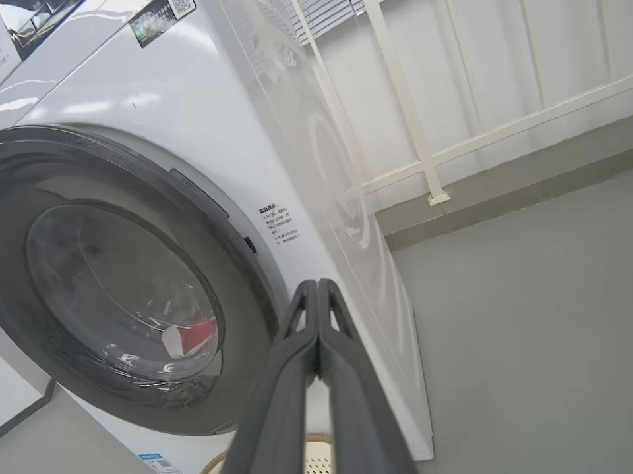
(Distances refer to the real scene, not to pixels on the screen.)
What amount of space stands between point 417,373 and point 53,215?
2.157 feet

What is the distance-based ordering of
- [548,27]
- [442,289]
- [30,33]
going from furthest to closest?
1. [548,27]
2. [442,289]
3. [30,33]

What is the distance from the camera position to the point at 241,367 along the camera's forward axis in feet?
1.347

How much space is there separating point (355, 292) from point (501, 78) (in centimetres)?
117.2

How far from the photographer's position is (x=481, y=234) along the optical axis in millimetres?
1113

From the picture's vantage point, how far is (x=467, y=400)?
23.74 inches

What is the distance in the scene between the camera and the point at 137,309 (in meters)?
0.589

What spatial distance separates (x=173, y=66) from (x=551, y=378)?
750mm

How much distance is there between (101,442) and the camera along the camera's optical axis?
3.326 feet

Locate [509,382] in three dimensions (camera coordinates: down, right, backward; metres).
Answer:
(0.279, 0.369, -0.600)

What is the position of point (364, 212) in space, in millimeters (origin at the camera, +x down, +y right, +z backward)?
(-52, 101, -702)

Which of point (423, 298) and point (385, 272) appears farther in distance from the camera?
point (423, 298)

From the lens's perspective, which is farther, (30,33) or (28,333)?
(28,333)

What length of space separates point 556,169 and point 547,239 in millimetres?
320

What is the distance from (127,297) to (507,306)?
83.7 cm

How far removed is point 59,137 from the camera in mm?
313

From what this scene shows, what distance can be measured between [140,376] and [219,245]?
0.366 m

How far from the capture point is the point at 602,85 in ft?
3.628

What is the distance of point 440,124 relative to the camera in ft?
4.231

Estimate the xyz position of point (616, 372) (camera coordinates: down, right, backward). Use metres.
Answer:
(0.231, 0.514, -0.528)

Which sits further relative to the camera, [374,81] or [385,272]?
[374,81]

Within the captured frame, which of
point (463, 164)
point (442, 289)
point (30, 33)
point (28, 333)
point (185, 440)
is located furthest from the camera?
point (463, 164)

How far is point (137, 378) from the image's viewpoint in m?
0.522
